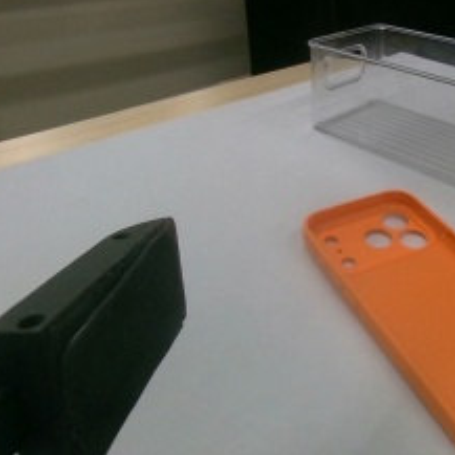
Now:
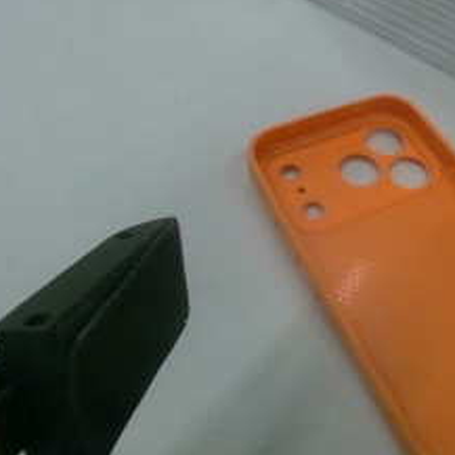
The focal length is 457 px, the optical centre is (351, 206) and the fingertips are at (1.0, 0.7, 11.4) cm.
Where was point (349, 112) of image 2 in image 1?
[370, 201]
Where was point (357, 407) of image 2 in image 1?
[388, 374]
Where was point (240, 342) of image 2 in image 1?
[303, 338]
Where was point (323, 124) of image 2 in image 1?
[352, 210]
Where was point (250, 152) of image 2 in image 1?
[305, 226]
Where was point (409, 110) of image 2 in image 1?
[412, 199]
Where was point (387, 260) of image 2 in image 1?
[402, 290]
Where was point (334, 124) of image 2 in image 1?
[360, 210]
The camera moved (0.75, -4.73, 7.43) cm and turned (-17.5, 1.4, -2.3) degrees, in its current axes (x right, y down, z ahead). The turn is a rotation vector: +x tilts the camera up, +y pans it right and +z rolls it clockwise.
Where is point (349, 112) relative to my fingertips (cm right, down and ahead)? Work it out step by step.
In image 1: (370, 201)
Lens distortion: small
With the camera's turn undone = (370, 201) rotated by (17.5, -1.4, 2.3) degrees = (363, 57)
Parallax in y = 57 - 112 = -55 px
Pixels from centre = 57 - 206 = -149 px
Depth = (focal length · move down - pixels from centre · move ahead) / parallax = (457 · (-4.73) - (-149) · 7.43) / (-55) = (-2161.61 - (-1107.07)) / (-55) = -1054.54 / (-55) = 19.2 cm
Right of the camera = (x - centre x) · depth / focal length = (349 - 351) · 19.2 / 457 = -0.1 cm
Down from the camera = (y - centre y) · depth / focal length = (112 - 206) · 19.2 / 457 = -3.9 cm
From the fingertips = (right, down, depth) - fingertips = (-0.1, -3.9, 19.2) - (1.0, 0.7, 11.4) = (-1.1, -4.6, 7.8) cm
Between the fingers? no
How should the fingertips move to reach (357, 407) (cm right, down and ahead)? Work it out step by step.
In image 1: (388, 374)
Lens distortion: small
With the camera's turn undone = (388, 374) rotated by (17.5, -1.4, 2.3) degrees = (371, 228)
Parallax in y = 228 - 407 = -179 px
Pixels from centre = 228 - 206 = 22 px
Depth = (focal length · move down - pixels from centre · move ahead) / parallax = (457 · (-4.73) - 22 · 7.43) / (-179) = (-2161.61 - 163.46) / (-179) = -2325.07 / (-179) = 13.0 cm
Right of the camera = (x - centre x) · depth / focal length = (357 - 351) · 13.0 / 457 = 0.2 cm
Down from the camera = (y - centre y) · depth / focal length = (407 - 206) · 13.0 / 457 = 5.7 cm
From the fingertips = (right, down, depth) - fingertips = (0.2, 5.7, 13.0) - (1.0, 0.7, 11.4) = (-0.8, 5.0, 1.6) cm
Between the fingers? no
